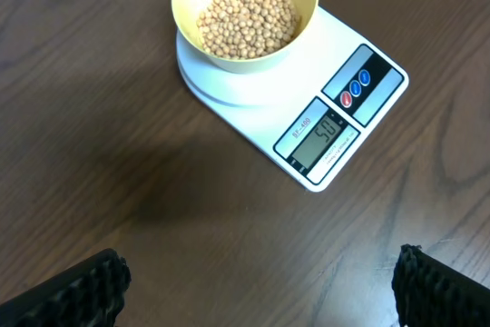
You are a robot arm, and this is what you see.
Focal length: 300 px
Which way is the display, left or right of the gripper jaws?
A. right
B. left
A.
Which way is the small blue label at (364, 74), left or right of the gripper jaws?
A. right
B. left
A.
vertical gripper-frame offset to the bowl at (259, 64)?
A. 4.0 centimeters down
B. 4.0 centimeters up
B.
How far must I push the gripper forward so the fingertips line up with the display?
A. 19.0 centimeters
B. 40.6 centimeters
A.
